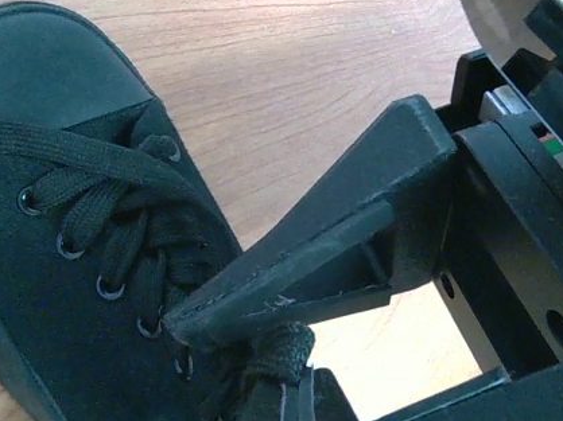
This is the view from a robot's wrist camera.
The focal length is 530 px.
How far would I have to move to get from the spot at pixel (193, 172) to the spot at pixel (476, 85) in a straight line? Report lengths in centimetres. Number only.
Answer: 10.0
Need the camera-distance difference: the spot at pixel (314, 54) minus the spot at pixel (113, 374). Report lengths in centimetres. Number only.
Answer: 15.9
Need depth of the spot at pixel (193, 172) from the camera. Report lengths in centimetres. Number only.
Answer: 18.5
